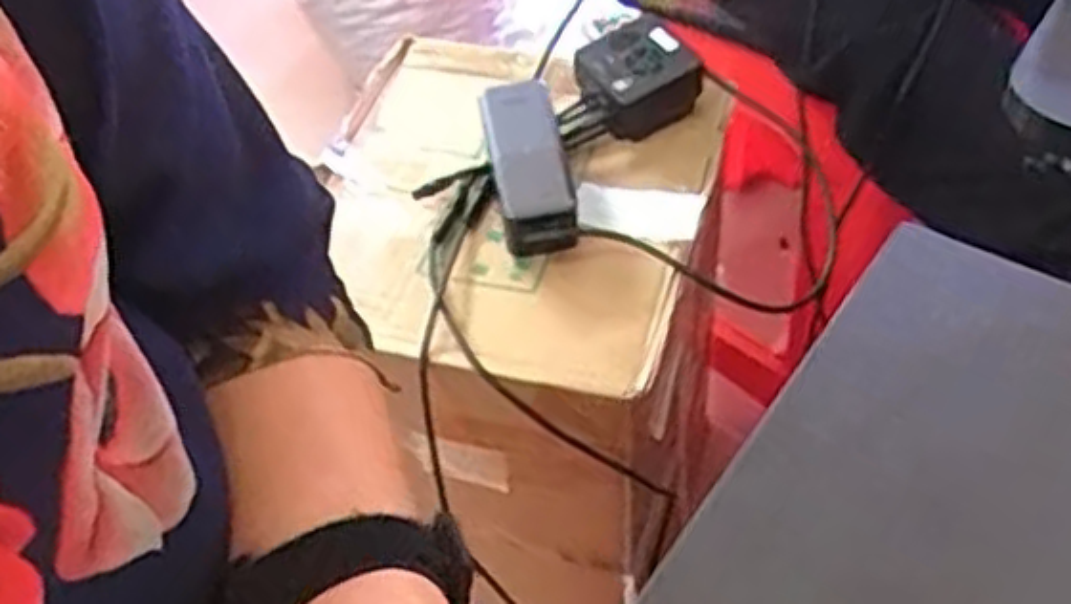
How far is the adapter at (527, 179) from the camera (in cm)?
82.1
